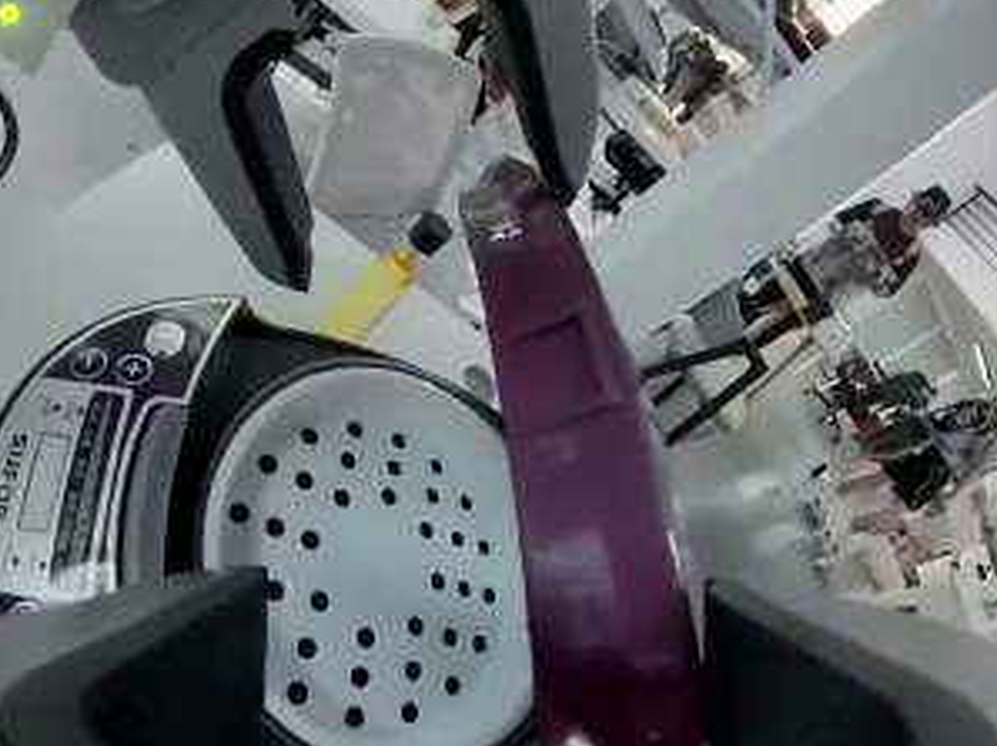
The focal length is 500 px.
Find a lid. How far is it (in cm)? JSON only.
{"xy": [593, 530], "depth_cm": 9.6}
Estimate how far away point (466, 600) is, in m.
0.312
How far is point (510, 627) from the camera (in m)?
0.309
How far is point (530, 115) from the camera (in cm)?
14.1
